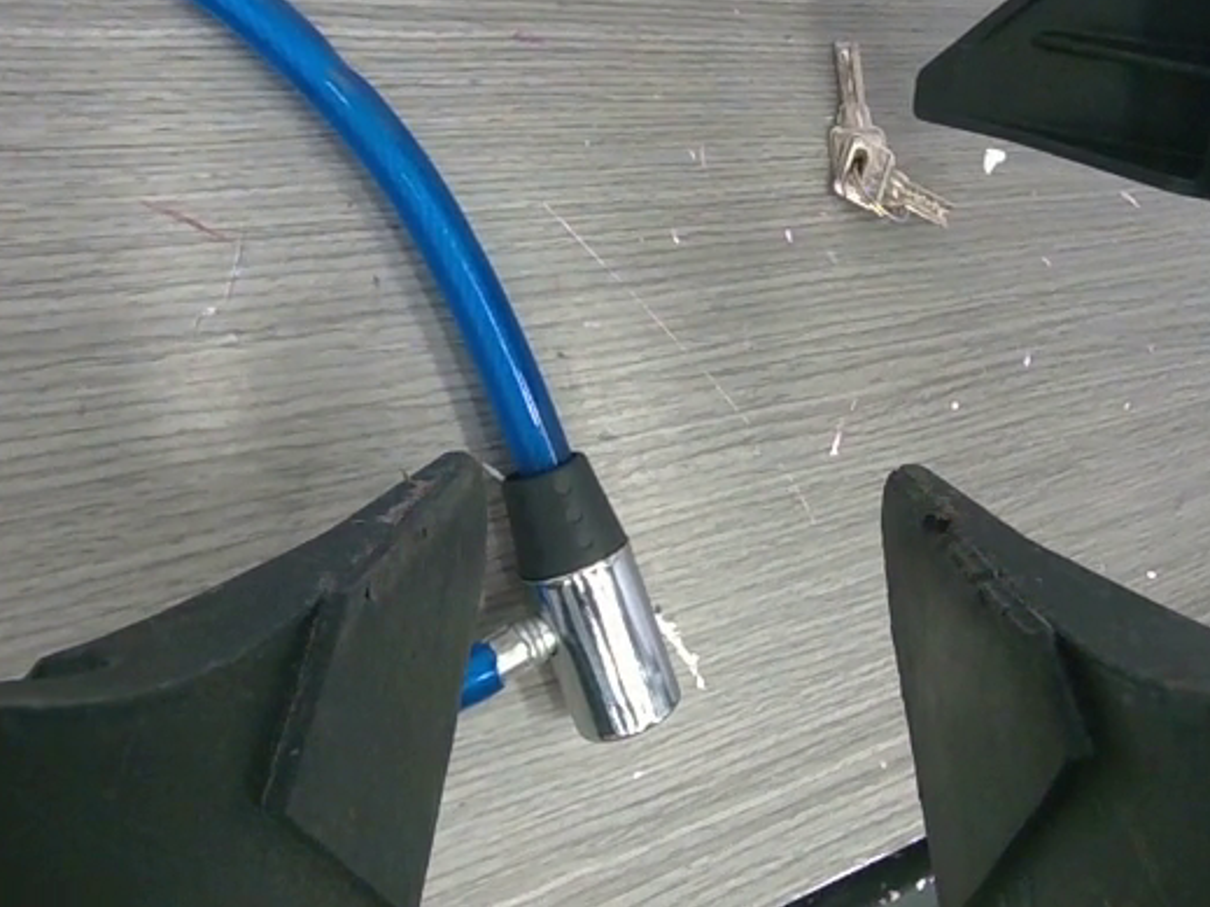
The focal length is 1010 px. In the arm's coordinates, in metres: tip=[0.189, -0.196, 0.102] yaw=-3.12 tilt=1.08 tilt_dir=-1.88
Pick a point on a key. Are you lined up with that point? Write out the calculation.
Key: at (873, 185)
Where the gripper would land, going straight down: (510, 480)
Error right in the image: about 0.110 m
Error up in the image: about 0.083 m
Image right, in the arm's axes = (cos(yaw), sin(yaw)) = (cos(-3.12), sin(-3.12)) = (-1.000, -0.022)
Image up, in the arm's axes = (-sin(yaw), cos(yaw)) = (0.022, -1.000)
Move = error right * image right + error up * image up = 0.110 * (-1.000, -0.022) + 0.083 * (0.022, -1.000) = (-0.108, -0.085) m
Target = tip + move = (0.189, -0.196) + (-0.108, -0.085) = (0.081, -0.281) m
Distance to move = sqrt((-0.108)^2 + (-0.085)^2) = 0.137 m
Lined up (within 0.02 m)? 0.137 >= 0.02, so no
